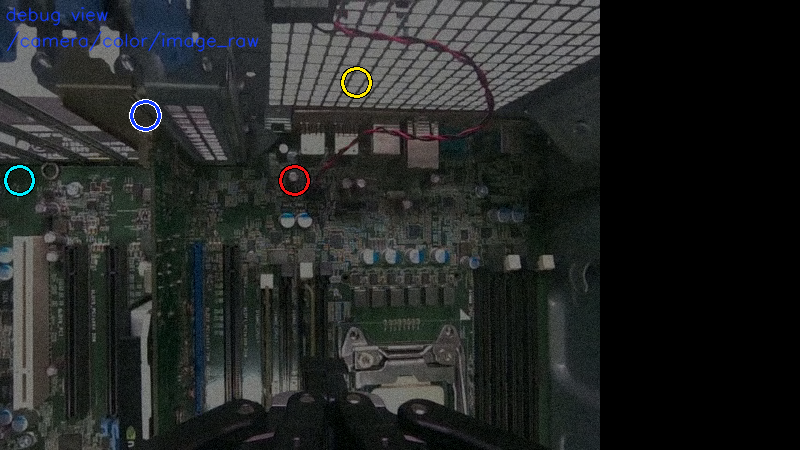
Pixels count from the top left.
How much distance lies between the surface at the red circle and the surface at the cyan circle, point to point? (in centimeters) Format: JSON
{"estimate_cm": 14.6}
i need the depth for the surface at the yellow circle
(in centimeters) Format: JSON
{"estimate_cm": 14.6}
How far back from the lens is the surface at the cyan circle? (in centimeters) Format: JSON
{"estimate_cm": 19.5}
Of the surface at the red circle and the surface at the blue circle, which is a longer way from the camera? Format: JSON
{"estimate": "surface at the red circle"}
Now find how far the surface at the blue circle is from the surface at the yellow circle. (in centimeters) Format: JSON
{"estimate_cm": 8.0}
